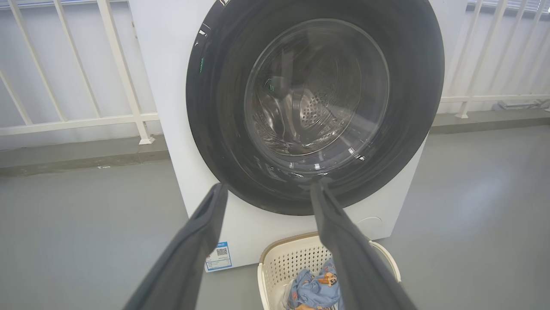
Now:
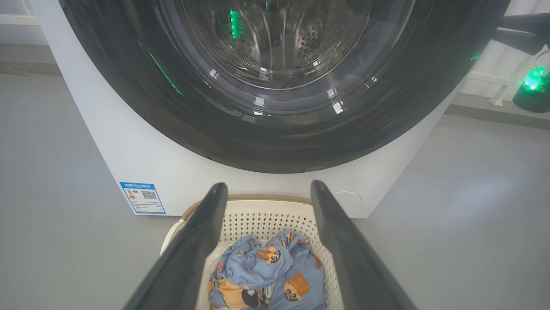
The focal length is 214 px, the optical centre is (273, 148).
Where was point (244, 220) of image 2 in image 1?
[298, 257]
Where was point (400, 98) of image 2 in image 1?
[394, 148]
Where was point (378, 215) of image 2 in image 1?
[397, 231]
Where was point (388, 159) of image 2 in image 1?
[394, 186]
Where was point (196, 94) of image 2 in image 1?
[266, 170]
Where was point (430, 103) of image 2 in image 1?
[412, 147]
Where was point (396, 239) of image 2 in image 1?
[417, 248]
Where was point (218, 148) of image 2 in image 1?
[283, 203]
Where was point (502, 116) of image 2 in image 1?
[470, 126]
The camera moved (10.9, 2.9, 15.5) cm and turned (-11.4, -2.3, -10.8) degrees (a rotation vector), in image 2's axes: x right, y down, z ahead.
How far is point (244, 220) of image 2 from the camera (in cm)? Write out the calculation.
Same point in image 1: (298, 257)
Lens distortion: small
With the camera's turn undone = (298, 257) rotated by (11.4, 2.3, 10.8) degrees = (289, 211)
Parallax in x = 289 - 244 = 45 px
Pixels from centre = 289 - 273 = 16 px
Depth = (focal length * move right - pixels from centre * move ahead) / parallax = (214 * 10.9 - 16 * 15.5) / 45 = (2332.6 - 248) / 45 = 2084.6 / 45 = 46.3 cm
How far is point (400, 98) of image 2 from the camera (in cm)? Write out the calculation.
Same point in image 1: (394, 148)
Lens distortion: small
With the camera's turn undone = (394, 148) rotated by (11.4, 2.3, 10.8) degrees = (409, 129)
Parallax in y = 129 - 98 = 31 px
Pixels from centre = 129 - 148 = -19 px
Depth = (focal length * move down - pixels from centre * move ahead) / parallax = (214 * 2.9 - (-19) * 15.5) / 31 = (620.6 - (-294.5)) / 31 = 915.1 / 31 = 29.5 cm
